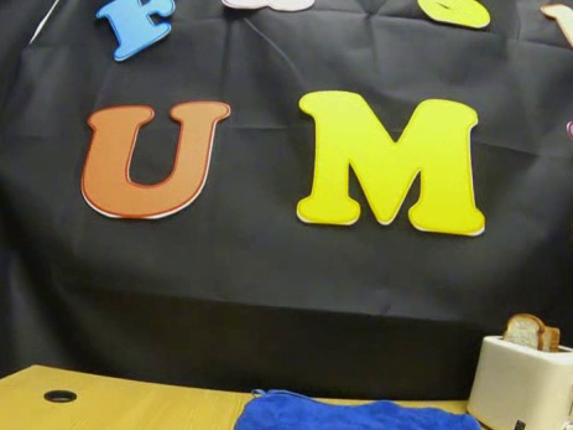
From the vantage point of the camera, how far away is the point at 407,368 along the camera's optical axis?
24.14 inches

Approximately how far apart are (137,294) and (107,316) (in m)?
0.081

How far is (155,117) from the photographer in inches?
30.04

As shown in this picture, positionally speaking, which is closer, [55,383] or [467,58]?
[55,383]

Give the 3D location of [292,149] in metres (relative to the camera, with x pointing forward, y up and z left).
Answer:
(0.715, 0.137, -0.014)

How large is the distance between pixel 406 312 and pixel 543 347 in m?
0.244

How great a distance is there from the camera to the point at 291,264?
2.138ft

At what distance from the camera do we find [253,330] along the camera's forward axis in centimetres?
62.7

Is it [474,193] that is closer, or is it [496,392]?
[496,392]

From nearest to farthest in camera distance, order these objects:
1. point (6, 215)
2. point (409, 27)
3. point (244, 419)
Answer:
point (244, 419) < point (6, 215) < point (409, 27)

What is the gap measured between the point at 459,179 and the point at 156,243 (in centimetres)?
56.2

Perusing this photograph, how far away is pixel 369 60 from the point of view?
76.3 cm

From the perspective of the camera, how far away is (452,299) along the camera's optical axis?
62.4 cm

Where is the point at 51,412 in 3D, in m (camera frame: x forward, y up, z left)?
(0.394, -0.285, 0.312)

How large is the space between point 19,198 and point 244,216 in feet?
1.574

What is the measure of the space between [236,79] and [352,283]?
1.675 feet

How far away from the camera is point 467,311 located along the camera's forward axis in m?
0.618

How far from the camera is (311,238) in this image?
2.184 ft

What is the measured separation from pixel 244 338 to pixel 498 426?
450 millimetres

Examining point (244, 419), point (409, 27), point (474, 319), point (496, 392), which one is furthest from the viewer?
point (409, 27)

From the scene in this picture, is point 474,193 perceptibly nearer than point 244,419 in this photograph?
No

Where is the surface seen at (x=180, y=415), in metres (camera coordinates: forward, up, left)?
(0.462, -0.309, 0.142)

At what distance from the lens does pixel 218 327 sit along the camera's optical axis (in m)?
0.629
